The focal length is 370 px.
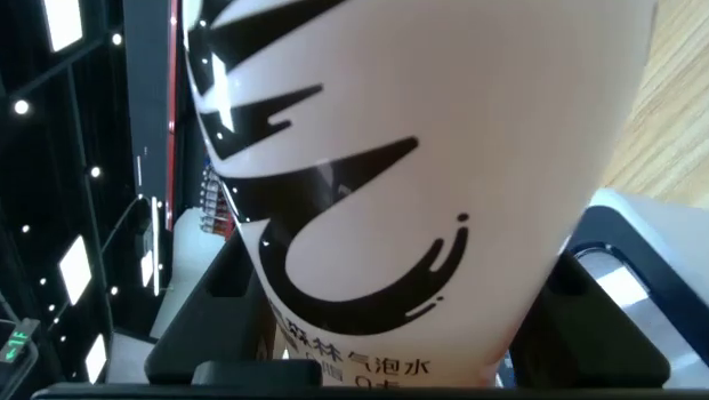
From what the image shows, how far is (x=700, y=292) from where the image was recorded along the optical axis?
10.6cm

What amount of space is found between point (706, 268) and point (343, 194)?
12.2cm

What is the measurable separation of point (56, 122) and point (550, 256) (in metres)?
3.839

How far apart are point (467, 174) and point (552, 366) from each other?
0.048 meters

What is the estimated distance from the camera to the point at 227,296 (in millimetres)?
83

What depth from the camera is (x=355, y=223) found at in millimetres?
57

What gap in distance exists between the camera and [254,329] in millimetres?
76

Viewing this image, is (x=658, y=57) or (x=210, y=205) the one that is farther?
(x=210, y=205)

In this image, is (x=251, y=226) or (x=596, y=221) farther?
(x=596, y=221)

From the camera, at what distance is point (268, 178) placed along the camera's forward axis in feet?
0.191

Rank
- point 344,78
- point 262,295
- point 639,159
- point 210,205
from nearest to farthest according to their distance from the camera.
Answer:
1. point 344,78
2. point 262,295
3. point 639,159
4. point 210,205

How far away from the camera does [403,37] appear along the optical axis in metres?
0.044

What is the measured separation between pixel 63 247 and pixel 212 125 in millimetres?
4087

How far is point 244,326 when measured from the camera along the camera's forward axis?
0.243ft

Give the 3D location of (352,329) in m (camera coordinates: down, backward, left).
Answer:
(0.024, -0.070, 0.000)

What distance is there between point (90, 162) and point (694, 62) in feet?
13.589

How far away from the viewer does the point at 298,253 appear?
64mm

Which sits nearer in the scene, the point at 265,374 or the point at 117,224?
the point at 265,374

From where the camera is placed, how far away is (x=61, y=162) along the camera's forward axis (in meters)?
3.103

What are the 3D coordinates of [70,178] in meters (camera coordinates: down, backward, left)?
(-0.183, -3.224, 2.454)

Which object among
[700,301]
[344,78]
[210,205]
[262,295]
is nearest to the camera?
[344,78]

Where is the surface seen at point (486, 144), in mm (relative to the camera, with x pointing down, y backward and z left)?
(-7, -50, -18)

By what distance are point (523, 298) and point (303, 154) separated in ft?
0.167
